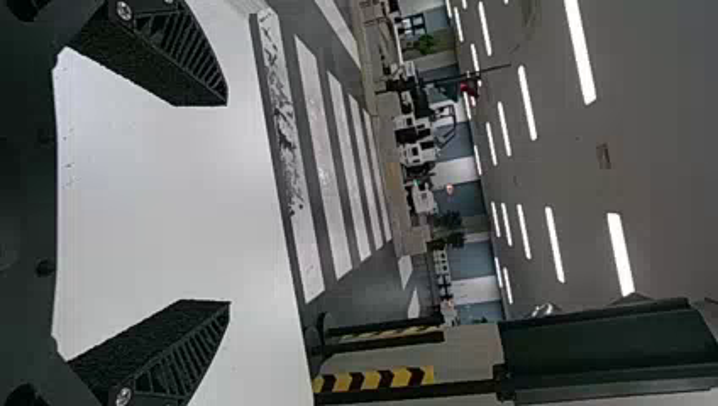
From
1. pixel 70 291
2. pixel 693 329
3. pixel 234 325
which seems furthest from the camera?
pixel 693 329

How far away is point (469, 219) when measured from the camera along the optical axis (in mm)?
12654

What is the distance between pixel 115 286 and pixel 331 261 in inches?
114.36

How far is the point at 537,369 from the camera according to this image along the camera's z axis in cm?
143.4

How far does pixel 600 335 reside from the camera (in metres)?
1.418

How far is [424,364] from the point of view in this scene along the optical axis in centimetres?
233.9

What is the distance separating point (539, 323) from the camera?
4.894 feet

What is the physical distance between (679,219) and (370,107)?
4.837 metres

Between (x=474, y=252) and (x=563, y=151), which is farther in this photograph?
(x=474, y=252)

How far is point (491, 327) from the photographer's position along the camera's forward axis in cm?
275.8

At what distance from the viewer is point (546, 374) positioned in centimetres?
141.6

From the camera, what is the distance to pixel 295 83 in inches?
122.64

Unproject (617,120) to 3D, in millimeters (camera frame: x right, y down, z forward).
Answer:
(2326, -743, 3361)

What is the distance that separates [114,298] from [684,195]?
3.376 metres

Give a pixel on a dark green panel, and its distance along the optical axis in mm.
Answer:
(610, 351), 1394 mm

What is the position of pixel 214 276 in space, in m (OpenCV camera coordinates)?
(-0.193, 0.096, 0.469)

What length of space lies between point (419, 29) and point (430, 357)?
526.55 inches

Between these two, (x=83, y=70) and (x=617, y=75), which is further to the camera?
(x=617, y=75)
